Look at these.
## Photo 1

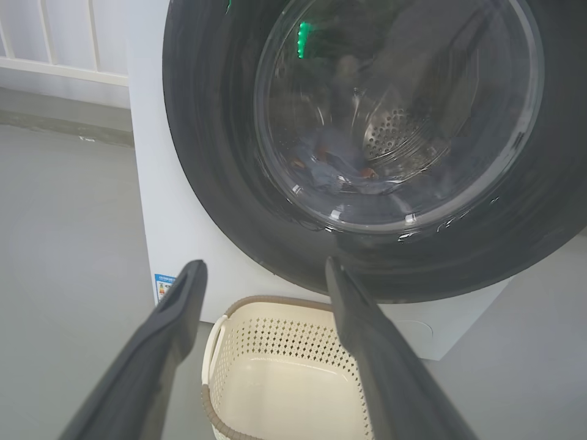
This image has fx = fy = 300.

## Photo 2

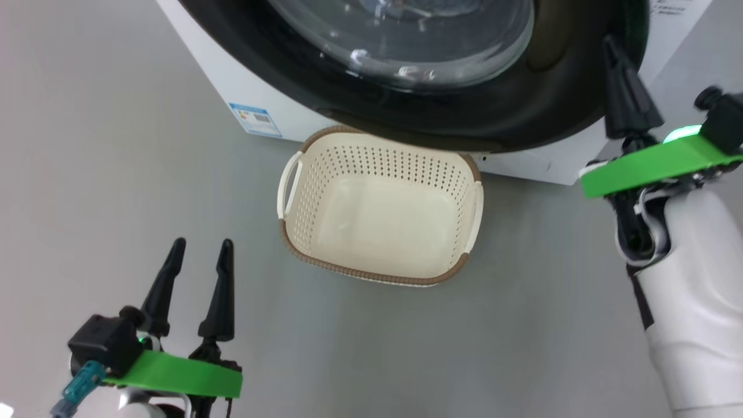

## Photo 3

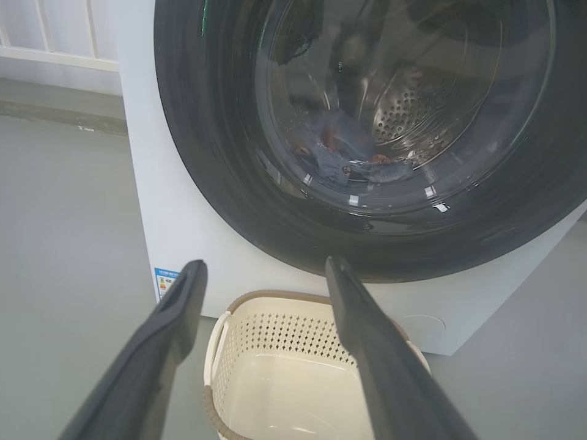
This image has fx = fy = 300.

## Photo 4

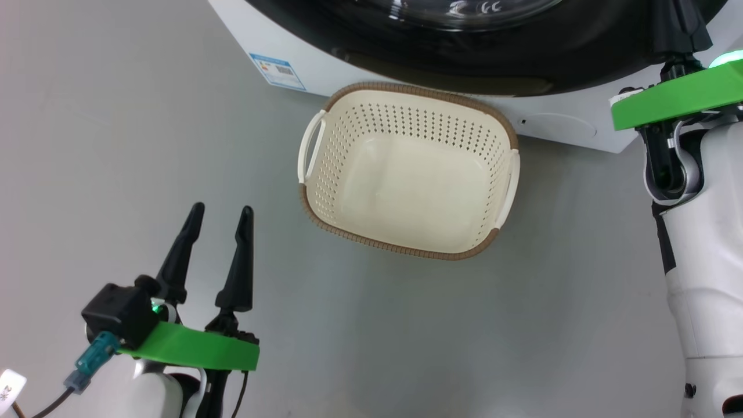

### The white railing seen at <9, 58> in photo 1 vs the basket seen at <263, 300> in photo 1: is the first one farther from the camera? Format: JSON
{"value": true}

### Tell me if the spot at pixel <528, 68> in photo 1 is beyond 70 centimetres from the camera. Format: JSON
{"value": false}

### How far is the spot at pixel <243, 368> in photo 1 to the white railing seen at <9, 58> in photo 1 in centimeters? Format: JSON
{"value_cm": 158.7}

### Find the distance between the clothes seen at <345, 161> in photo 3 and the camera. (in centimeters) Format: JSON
{"value_cm": 42.9}

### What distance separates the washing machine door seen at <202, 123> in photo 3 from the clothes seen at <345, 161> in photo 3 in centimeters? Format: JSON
{"value_cm": 20.6}

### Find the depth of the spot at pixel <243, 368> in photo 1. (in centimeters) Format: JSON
{"value_cm": 55.7}

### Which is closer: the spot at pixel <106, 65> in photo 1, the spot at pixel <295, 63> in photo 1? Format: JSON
{"value": "spot at pixel <295, 63> in photo 1"}

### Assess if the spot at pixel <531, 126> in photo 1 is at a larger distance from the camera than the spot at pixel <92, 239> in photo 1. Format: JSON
{"value": false}

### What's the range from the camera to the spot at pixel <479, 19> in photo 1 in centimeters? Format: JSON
{"value_cm": 29.6}

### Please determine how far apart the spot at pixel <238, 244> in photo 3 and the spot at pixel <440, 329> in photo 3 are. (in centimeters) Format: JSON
{"value_cm": 39.0}

